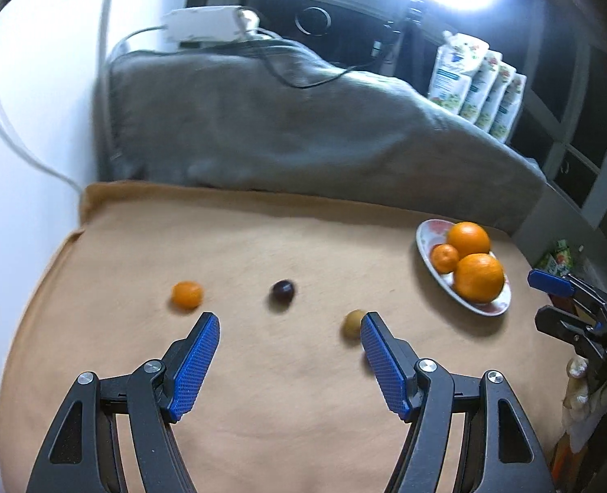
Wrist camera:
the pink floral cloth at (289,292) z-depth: Can't see any pink floral cloth.
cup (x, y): Not in the image.
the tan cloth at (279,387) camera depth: 17.0 centimetres.
